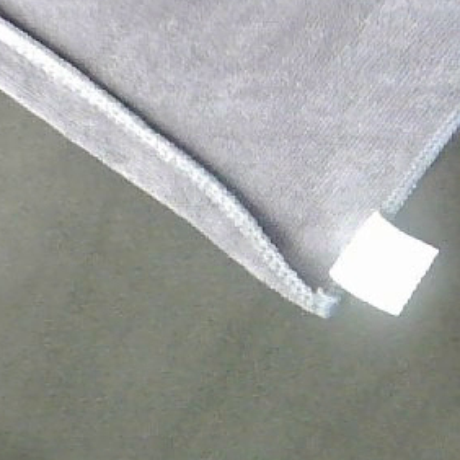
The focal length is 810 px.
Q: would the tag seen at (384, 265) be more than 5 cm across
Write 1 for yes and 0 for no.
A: 0
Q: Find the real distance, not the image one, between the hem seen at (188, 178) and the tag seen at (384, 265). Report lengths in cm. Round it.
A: approximately 7 cm
